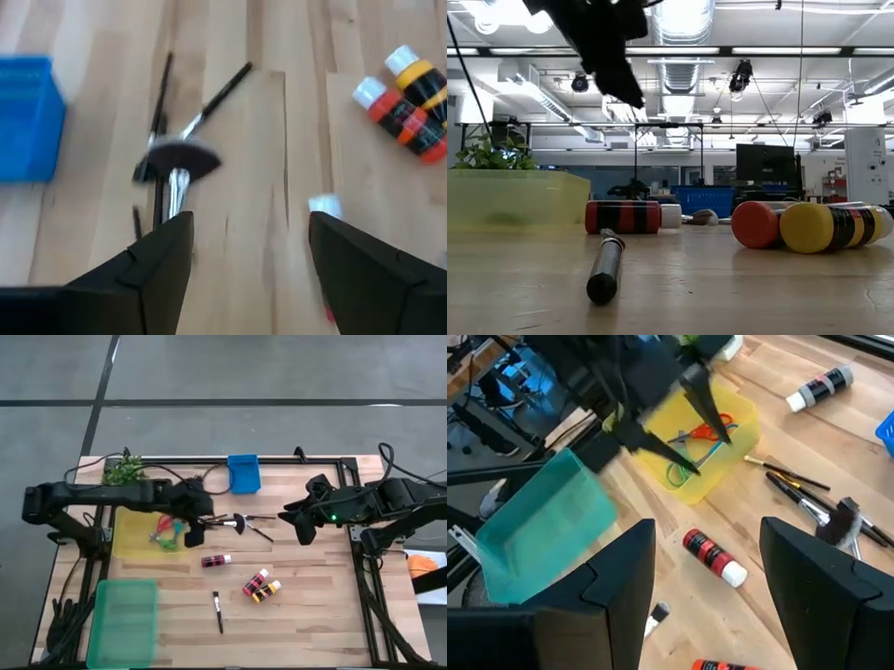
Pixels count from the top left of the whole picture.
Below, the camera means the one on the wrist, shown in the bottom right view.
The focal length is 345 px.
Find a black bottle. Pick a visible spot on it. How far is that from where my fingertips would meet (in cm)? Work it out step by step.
Where the fingertips would meet: at (715, 536), depth ≈ 10.9 cm
Black bottle: at (822, 388), depth ≈ 51.6 cm
Ahead = object depth − fingertip depth = 51.6 − 10.9 = 40.7 cm
Right of the fingertips ≈ 20.2 cm
Down from the fingertips ≈ -15.4 cm
Straight-line distance = √(ahead² + right² + down²) = √(40.7² + 20.2² + (-15.4)²) = 48.0 cm
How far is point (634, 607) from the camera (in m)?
0.076
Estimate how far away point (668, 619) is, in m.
0.475
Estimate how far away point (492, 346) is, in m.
1.420
